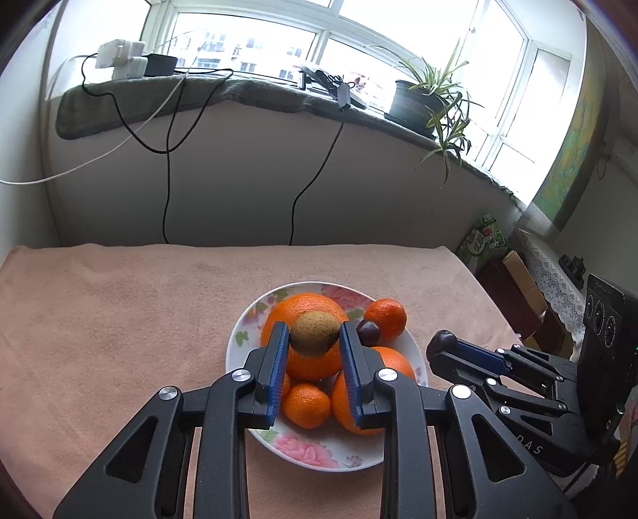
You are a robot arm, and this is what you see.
Looking at the spot at column 374, row 72 and the spot at column 351, row 462, the camera sits closer to the spot at column 351, row 462.
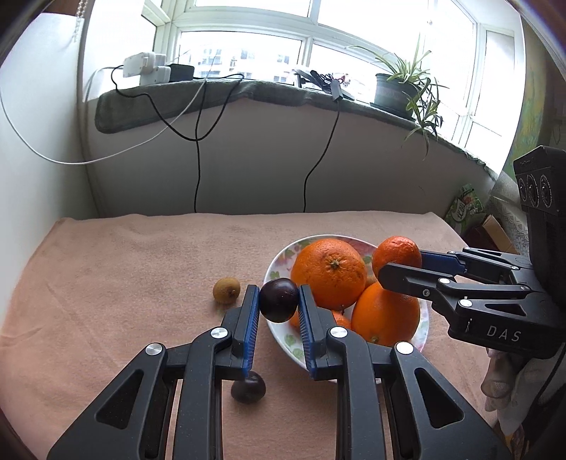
Looking at the spot at column 121, row 101 and the spot at column 407, row 74, the camera sits closer to the spot at column 121, row 101.
